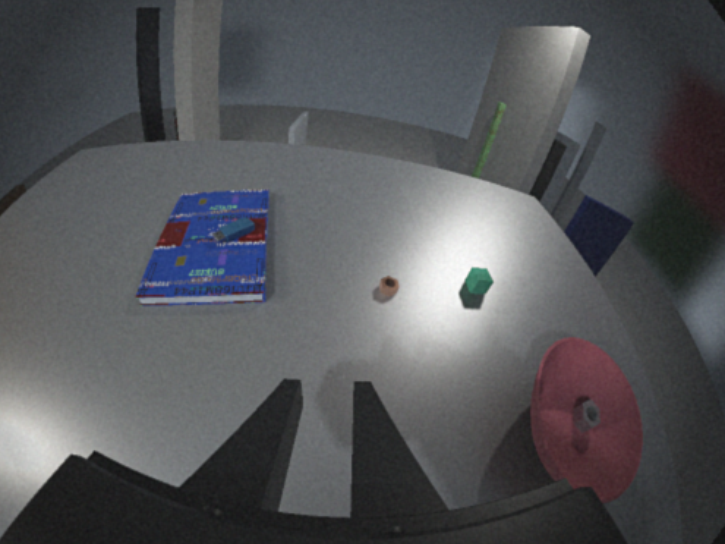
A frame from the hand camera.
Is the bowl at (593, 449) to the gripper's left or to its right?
right
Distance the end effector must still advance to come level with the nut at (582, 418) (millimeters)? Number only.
47
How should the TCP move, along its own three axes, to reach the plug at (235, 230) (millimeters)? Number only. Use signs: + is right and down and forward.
-106, -43, 171
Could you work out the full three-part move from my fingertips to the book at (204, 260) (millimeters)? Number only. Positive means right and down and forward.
-128, -20, 143
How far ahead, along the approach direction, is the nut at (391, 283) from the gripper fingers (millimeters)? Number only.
168
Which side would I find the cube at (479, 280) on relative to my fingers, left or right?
right
